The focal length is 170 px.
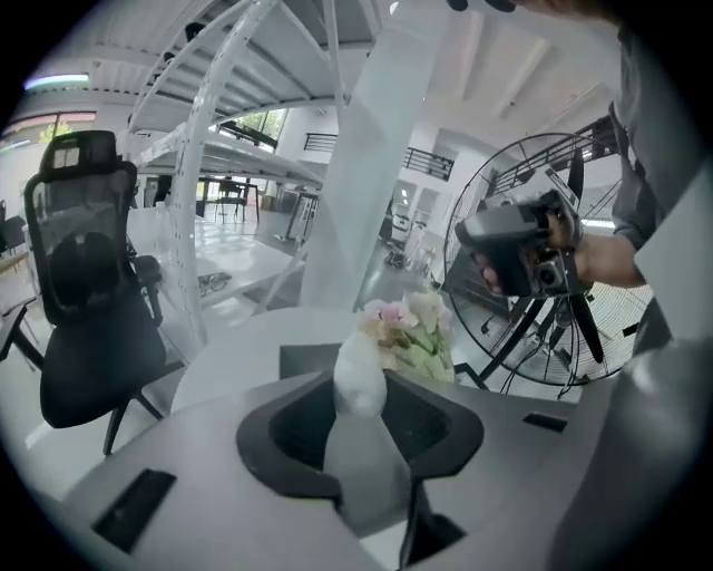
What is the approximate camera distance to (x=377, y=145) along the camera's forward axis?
46.3cm

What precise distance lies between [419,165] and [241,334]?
5.339 meters

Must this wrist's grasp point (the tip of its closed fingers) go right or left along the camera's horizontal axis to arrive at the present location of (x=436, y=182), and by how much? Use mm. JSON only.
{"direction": "right", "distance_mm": 2089}

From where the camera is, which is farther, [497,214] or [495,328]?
[495,328]

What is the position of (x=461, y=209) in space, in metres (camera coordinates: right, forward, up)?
(0.400, 0.549, 0.292)

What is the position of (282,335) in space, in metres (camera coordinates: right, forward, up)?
(-0.150, 0.316, -0.101)

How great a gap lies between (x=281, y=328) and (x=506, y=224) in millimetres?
389

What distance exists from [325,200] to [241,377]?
58.2 cm

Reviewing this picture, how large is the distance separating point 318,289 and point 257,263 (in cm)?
29.6

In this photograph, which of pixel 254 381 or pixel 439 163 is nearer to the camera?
pixel 254 381

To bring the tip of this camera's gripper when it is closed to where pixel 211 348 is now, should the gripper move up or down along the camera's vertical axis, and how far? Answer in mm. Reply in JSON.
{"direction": "down", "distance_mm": 56}

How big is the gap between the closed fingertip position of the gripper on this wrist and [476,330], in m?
0.624

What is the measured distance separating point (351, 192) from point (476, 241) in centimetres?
51.3

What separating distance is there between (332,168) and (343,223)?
0.669 ft

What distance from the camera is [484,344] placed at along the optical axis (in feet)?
1.629

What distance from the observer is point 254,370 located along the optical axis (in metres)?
0.228

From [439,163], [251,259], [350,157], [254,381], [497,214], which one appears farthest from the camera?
[439,163]

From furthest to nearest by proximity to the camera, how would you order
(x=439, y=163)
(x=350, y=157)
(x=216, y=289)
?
(x=439, y=163) → (x=350, y=157) → (x=216, y=289)

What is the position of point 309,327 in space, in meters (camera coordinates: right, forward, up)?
(-0.107, 0.361, -0.094)

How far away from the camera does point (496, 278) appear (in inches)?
5.99

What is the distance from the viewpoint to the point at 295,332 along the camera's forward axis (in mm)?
333

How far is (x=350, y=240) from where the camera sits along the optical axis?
59.9cm

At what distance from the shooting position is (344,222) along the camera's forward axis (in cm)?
58.1

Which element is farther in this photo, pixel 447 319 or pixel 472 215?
pixel 447 319

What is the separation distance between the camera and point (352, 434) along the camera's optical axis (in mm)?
171

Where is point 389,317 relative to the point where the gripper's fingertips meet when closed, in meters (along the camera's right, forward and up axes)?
(0.037, 0.116, 0.010)

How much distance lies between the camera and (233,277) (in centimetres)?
52.4
